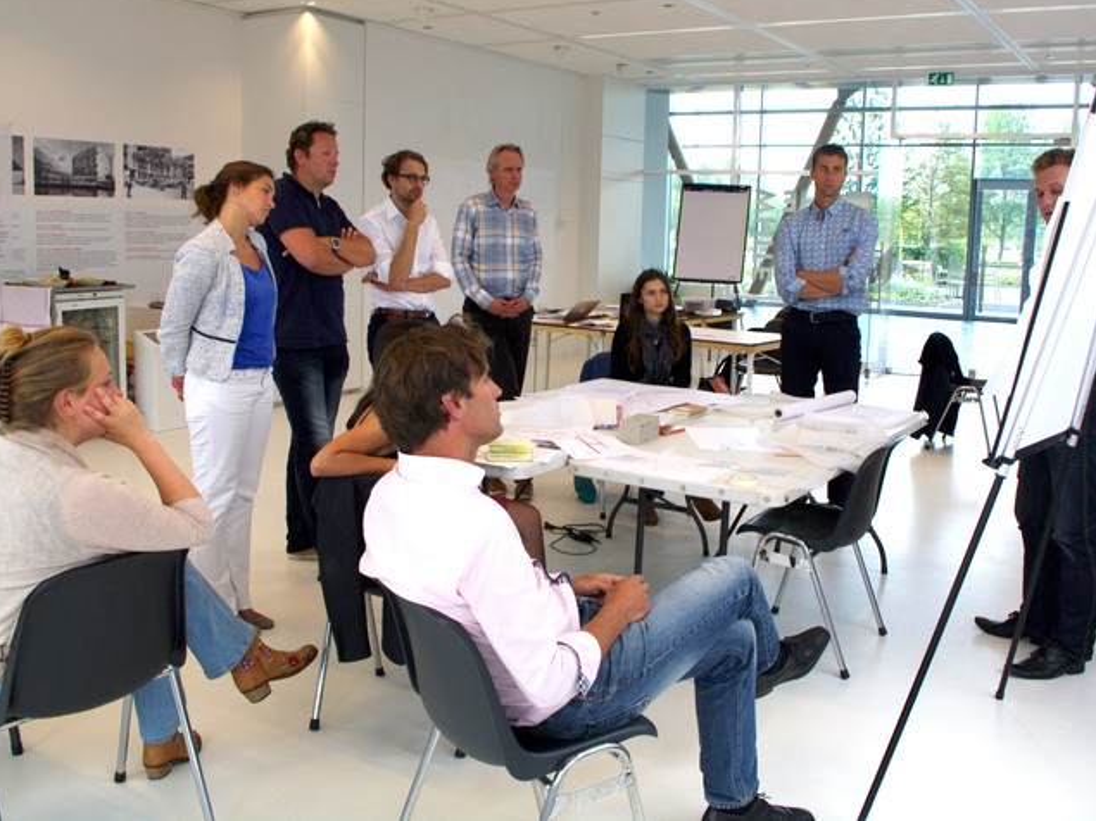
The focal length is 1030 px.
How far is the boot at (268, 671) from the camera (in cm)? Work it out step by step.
Edges: (242, 695), (313, 644)
Physical size: about 23.3 cm
Apparent size = sqrt((313 - 242)^2 + (695 - 644)^2) = 87 px
Depth = focal length * physical size / apparent size = 1030 * 23.3 / 87 = 275.9 cm
